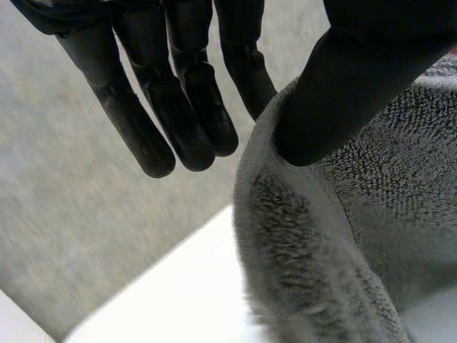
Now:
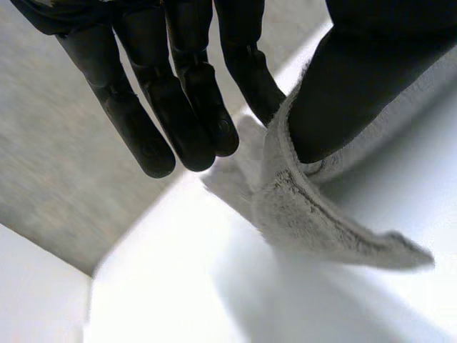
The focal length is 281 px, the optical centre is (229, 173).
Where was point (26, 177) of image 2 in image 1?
[26, 239]
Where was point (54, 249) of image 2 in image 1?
[32, 311]
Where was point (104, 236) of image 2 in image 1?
[83, 304]
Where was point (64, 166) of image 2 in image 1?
[63, 234]
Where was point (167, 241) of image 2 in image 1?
[138, 323]
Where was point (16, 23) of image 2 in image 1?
[56, 115]
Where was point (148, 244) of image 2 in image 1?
[120, 321]
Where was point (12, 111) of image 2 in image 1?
[32, 182]
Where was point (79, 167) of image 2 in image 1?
[76, 236]
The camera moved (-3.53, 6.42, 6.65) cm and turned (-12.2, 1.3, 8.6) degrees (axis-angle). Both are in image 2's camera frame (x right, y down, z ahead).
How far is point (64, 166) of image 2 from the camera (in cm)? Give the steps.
Same point in image 1: (63, 234)
Lens distortion: small
Without the rotation = (63, 234) rotated by (12.2, -1.3, -8.6) degrees = (66, 198)
Disparity in y = 198 - 166 = 32 px
Pixels from centre = 198 - 173 = 25 px
Depth = (focal length * move down - pixels from centre * move ahead) / disparity = (281 * 6.42 - 25 * 6.65) / 32 = (1804.02 - 166.25) / 32 = 1637.77 / 32 = 51.2 cm
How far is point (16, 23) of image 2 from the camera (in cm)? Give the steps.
Same point in image 1: (56, 115)
Lens distortion: small
Without the rotation = (56, 115) rotated by (12.2, -1.3, -8.6) degrees = (24, 78)
Disparity in y = 78 - 23 = 55 px
Pixels from centre = 78 - 173 = -95 px
Depth = (focal length * move down - pixels from centre * move ahead) / disparity = (281 * 6.42 - (-95) * 6.65) / 55 = (1804.02 - (-631.75)) / 55 = 2435.77 / 55 = 44.3 cm
